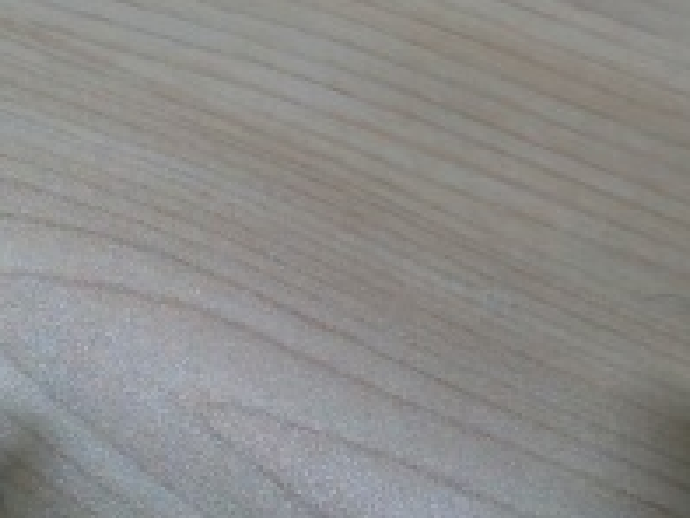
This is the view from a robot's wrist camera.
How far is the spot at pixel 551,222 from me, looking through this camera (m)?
0.116 m from the camera.
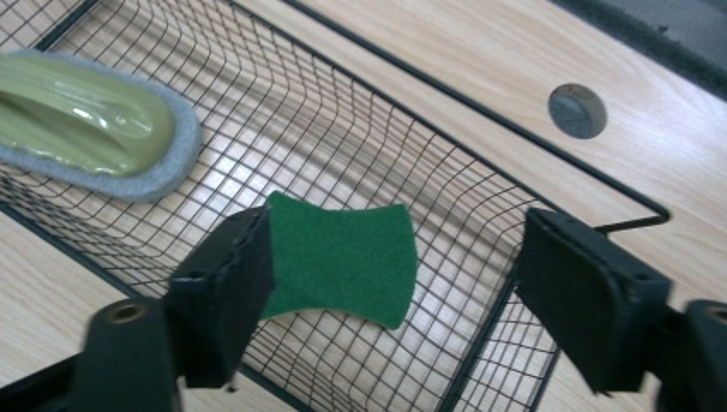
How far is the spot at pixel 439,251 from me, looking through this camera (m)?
0.253 m from the camera.
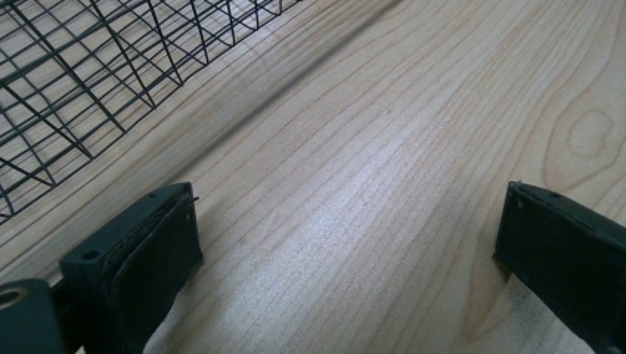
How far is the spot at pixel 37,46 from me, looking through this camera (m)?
0.138 m from the camera.
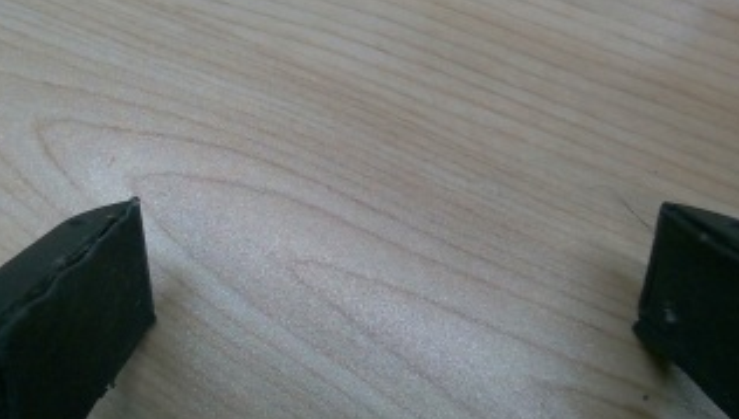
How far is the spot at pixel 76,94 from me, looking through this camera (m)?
0.115 m from the camera.
